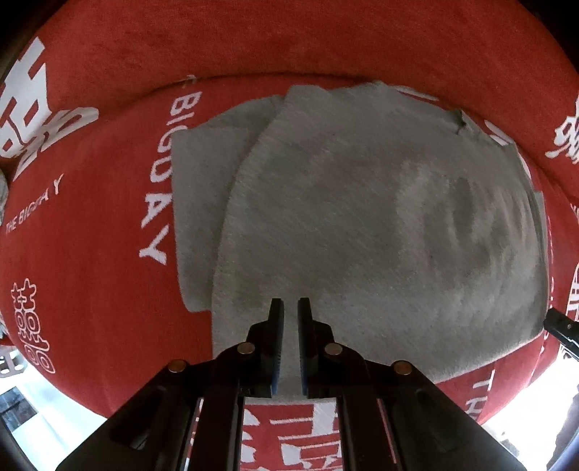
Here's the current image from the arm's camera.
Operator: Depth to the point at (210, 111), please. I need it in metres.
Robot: 0.180 metres.
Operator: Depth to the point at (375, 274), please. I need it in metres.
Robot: 0.142 metres.
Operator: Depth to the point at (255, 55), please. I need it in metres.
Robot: 0.165 metres.
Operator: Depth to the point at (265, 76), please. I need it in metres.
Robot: 0.186 metres.
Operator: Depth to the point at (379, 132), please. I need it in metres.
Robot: 0.162 metres.
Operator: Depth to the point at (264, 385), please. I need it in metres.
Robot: 0.066 metres.
